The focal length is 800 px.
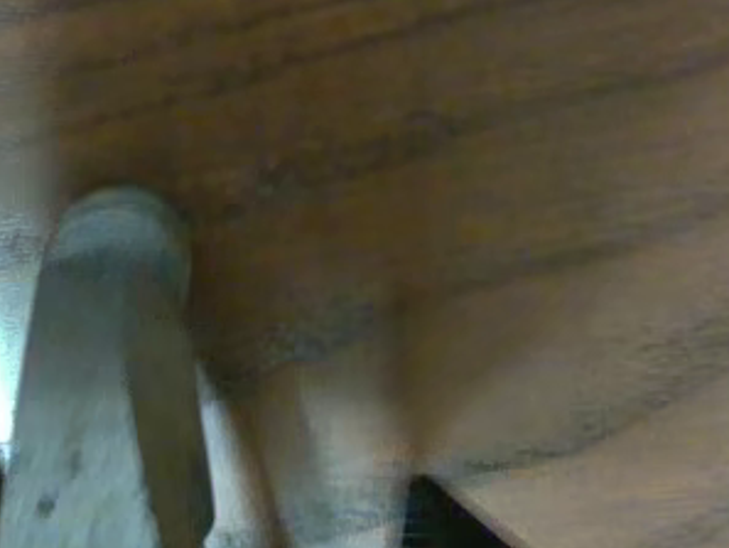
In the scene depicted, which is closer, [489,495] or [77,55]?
[77,55]

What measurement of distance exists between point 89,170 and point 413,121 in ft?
0.119

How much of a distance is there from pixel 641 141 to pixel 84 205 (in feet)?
0.203

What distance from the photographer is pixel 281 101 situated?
8.6 centimetres

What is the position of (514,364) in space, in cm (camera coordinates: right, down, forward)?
(1.7, 1.1, 10.2)

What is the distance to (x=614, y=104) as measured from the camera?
92mm

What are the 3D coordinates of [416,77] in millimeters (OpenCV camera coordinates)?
(5, -21, 88)

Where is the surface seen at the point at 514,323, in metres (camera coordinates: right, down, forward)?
(0.017, 0.006, 0.100)

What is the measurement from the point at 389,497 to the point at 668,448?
3.5cm

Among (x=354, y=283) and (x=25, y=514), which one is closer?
(x=25, y=514)

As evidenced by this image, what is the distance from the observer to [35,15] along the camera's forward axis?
0.079m

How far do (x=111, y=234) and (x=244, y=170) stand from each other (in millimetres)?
17

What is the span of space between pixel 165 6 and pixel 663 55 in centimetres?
5.3

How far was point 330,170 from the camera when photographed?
0.090 m

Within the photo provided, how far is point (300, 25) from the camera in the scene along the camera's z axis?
8.4 centimetres

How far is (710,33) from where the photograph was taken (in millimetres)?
91

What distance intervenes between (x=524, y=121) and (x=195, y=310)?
0.140 ft

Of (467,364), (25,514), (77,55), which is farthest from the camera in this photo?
(467,364)

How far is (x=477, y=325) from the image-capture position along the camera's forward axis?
0.099 meters

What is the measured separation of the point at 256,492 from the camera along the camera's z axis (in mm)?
104

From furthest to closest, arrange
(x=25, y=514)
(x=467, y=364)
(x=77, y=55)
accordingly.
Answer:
(x=467, y=364) → (x=77, y=55) → (x=25, y=514)

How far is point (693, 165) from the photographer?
96 mm

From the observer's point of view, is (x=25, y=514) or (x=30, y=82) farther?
(x=30, y=82)
